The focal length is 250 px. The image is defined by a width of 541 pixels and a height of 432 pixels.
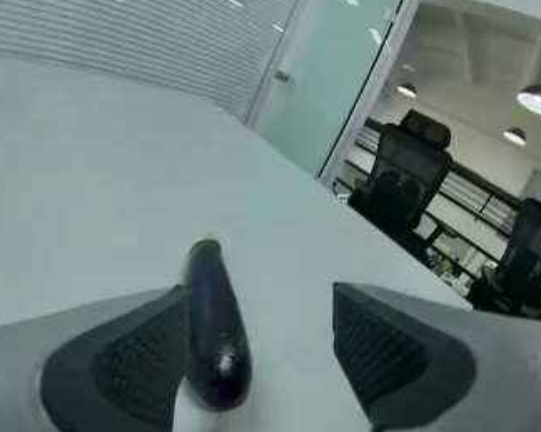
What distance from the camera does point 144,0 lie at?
0.601 m

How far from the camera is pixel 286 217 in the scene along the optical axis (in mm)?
405

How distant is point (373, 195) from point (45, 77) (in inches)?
68.16

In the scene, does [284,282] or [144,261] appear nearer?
[144,261]

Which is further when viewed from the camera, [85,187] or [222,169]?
[222,169]

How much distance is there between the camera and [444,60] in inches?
174.50

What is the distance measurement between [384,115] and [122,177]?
261.48 inches

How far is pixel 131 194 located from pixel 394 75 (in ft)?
22.487

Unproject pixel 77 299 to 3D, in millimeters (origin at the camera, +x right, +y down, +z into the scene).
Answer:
(-142, 68, 164)

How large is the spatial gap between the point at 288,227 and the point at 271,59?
3.341 feet

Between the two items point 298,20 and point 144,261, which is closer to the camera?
point 144,261

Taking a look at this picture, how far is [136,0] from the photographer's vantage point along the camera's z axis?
23.06 inches

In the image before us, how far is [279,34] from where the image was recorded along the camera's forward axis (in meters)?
0.986

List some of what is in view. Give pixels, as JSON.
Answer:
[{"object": "eggplant", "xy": [212, 314]}]

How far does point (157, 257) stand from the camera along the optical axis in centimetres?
23.6

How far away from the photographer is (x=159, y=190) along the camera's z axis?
320mm

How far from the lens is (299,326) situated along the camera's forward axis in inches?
9.50

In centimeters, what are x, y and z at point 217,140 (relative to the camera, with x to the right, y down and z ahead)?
(-12.6, -17.6, 56.9)
